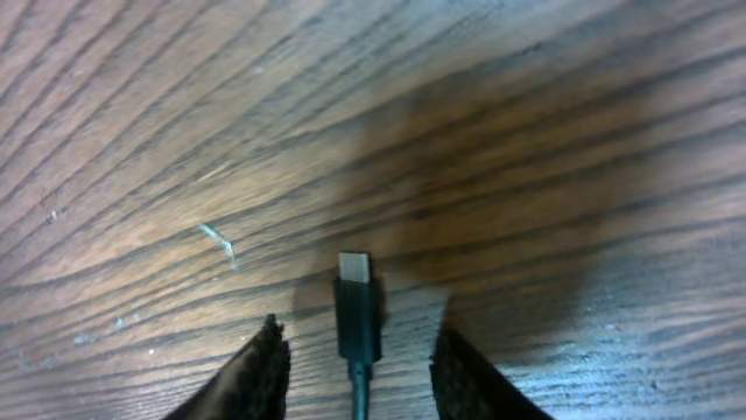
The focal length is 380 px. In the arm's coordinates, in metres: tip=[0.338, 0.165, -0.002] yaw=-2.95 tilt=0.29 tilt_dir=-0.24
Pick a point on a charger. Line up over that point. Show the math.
Charger: pixel (354, 306)
Spot straight below the gripper: (368, 347)
Gap right in the image ≈ -0.004 m
Gap up in the image ≈ 0.011 m
Image right, in the arm's axes = (cos(yaw), sin(yaw)) = (cos(-2.95), sin(-2.95)) = (-0.982, -0.190)
Image up, in the arm's axes = (-sin(yaw), cos(yaw)) = (0.190, -0.982)
Move = gap right * image right + gap up * image up = -0.004 * (-0.982, -0.190) + 0.011 * (0.190, -0.982) = (0.006, -0.010) m
Goal = tip + move = (0.338, 0.165) + (0.006, -0.010) = (0.344, 0.155) m
Length of the move = sqrt(0.006^2 + (-0.010)^2) = 0.012 m
Lined up already (within 0.02 m)? 0.012 < 0.02, so yes
